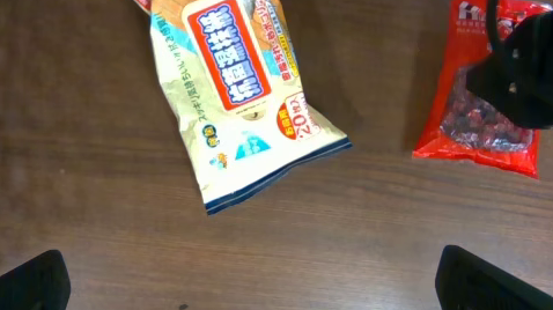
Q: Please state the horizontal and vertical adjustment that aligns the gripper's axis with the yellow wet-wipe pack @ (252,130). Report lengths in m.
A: left 0.002, down 0.064
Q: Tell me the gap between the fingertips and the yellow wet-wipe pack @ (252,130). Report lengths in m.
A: 0.228
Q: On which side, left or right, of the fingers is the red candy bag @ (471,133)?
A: right
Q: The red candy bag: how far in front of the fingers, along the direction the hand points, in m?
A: 0.216
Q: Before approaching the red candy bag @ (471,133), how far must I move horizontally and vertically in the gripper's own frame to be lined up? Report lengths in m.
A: right 0.184, down 0.066
